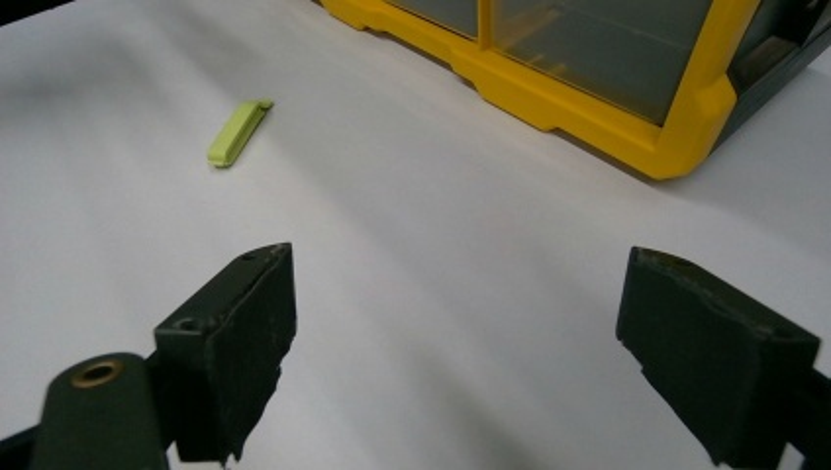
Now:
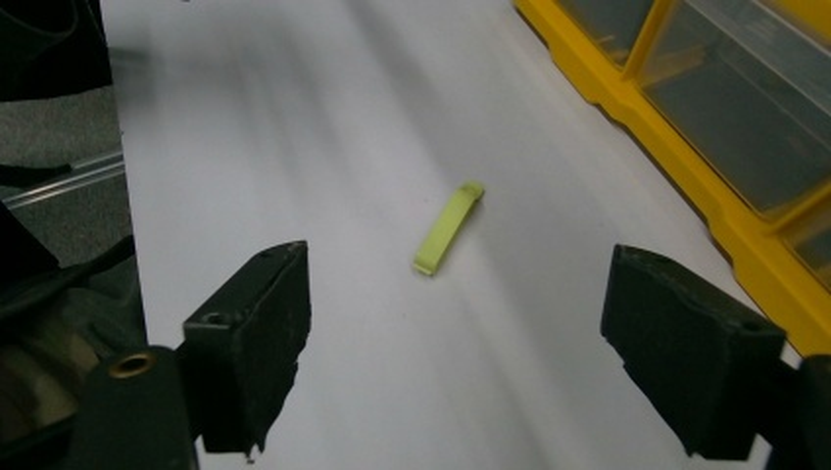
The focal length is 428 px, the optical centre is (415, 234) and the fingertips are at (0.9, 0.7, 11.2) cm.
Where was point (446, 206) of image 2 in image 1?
[233, 115]
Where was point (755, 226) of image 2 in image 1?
[474, 48]
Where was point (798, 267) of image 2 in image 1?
[516, 64]
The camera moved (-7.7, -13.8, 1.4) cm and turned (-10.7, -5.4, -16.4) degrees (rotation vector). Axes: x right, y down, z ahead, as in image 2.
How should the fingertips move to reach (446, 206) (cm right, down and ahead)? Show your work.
Same point in image 1: (233, 115)
Lens distortion: small
With the camera's turn undone = (233, 115) rotated by (10.7, 5.4, 16.4) degrees = (320, -15)
Shift in y = -15 - 206 = -221 px
Pixels from centre = -15 - 234 = -249 px
Depth = (focal length * move down - pixels from centre * move ahead) / shift = (428 * (-13.8) - (-249) * 1.4) / (-221) = (-5906.4 - (-348.6)) / (-221) = -5557.8 / (-221) = 25.1 cm
Right of the camera = (x - centre x) * depth / focal length = (446 - 415) * 25.1 / 428 = 1.8 cm
Down from the camera = (y - centre y) * depth / focal length = (206 - 234) * 25.1 / 428 = -1.6 cm
Offset = (right, down, depth) - fingertips = (1.8, -1.6, 25.1) - (0.9, 0.7, 11.2) = (0.9, -2.3, 13.9) cm
If I closed now, would that point be between the fingertips? no
